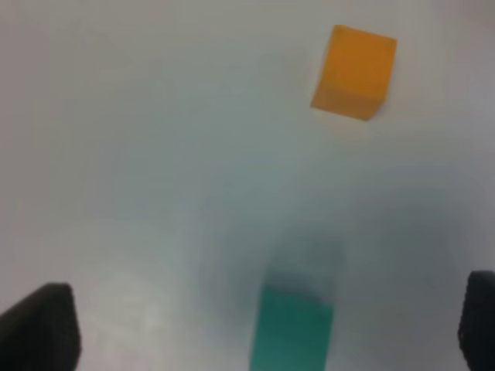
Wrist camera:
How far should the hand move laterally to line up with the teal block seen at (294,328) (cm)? Right: 2.6 centimeters.
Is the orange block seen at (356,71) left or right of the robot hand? Right.
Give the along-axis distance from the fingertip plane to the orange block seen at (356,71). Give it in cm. Approx. 18.8 centimeters.
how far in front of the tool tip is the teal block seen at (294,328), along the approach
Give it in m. Approx. 0.109 meters.
